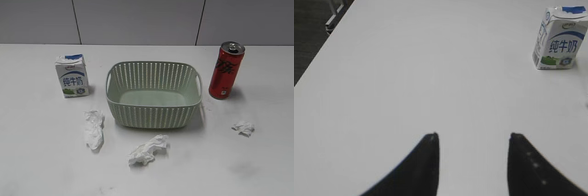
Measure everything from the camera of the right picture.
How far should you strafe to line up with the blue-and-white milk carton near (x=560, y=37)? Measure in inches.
5.8 to the right
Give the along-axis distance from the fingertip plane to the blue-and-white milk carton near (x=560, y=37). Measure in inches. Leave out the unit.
14.3
